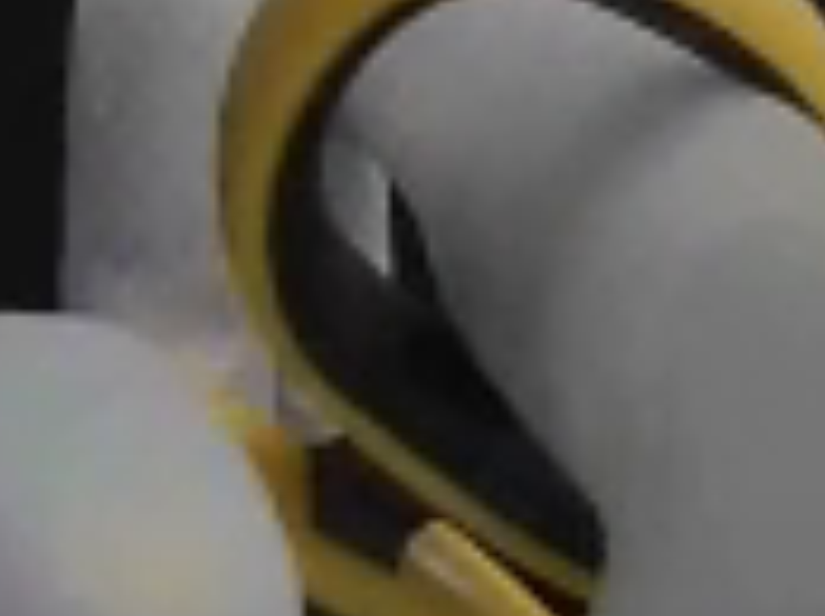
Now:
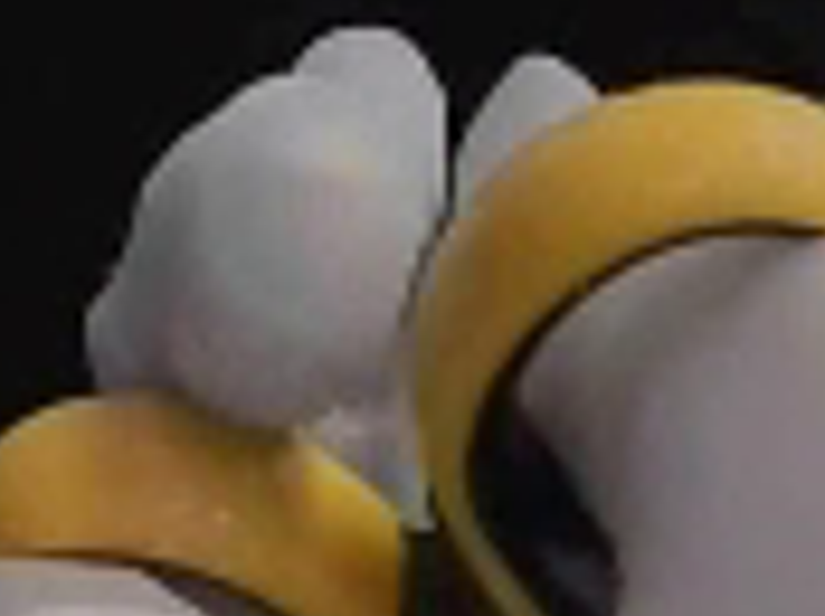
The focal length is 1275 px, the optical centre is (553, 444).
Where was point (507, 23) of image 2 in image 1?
hidden
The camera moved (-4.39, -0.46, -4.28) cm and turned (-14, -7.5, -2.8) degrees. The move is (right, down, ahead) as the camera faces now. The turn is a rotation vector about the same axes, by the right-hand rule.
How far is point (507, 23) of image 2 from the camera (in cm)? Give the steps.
Same point in image 1: hidden, so can't triangulate
Estimated depth: about 71.8 cm
